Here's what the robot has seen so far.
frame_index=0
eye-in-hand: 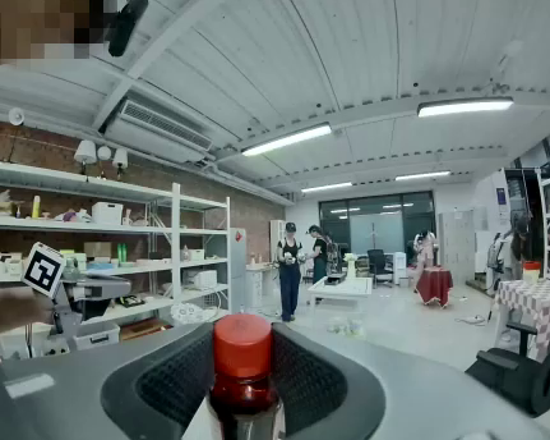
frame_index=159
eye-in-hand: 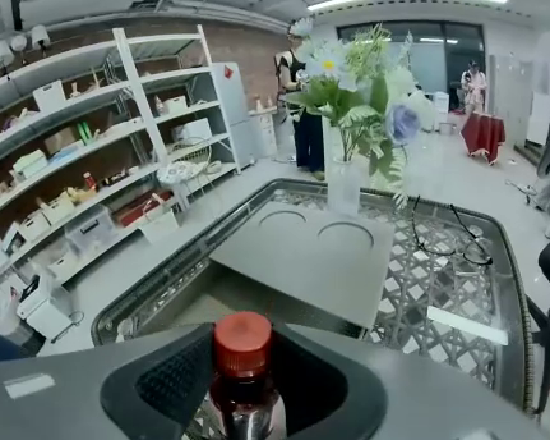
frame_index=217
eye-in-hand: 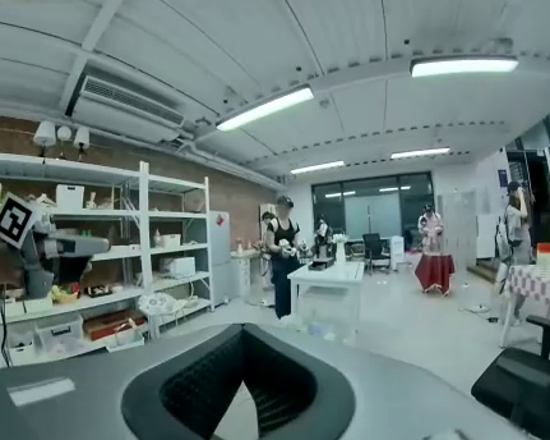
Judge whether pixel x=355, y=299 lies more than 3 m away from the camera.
no
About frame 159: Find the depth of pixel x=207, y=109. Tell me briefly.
The depth is 2.25 m.
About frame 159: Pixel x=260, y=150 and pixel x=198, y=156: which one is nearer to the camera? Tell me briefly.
Pixel x=198, y=156 is in front.
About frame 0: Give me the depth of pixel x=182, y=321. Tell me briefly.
The camera is 1.70 m from pixel x=182, y=321.
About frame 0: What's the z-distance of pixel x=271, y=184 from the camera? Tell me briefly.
The camera is 4.79 m from pixel x=271, y=184.
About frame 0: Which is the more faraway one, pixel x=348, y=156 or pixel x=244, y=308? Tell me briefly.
Pixel x=348, y=156 is the farther one.
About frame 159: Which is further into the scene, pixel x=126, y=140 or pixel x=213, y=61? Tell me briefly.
Pixel x=213, y=61 is deeper.
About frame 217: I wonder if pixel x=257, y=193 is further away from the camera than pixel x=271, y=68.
yes
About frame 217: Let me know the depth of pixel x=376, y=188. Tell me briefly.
I'd say 4.42 m.
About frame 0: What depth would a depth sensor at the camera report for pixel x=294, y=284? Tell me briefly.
2.88 m from the camera.
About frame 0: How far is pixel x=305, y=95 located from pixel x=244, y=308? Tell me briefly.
My estimate is 3.32 m.
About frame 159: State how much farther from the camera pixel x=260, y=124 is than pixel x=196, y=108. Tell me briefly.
By about 1.14 m.
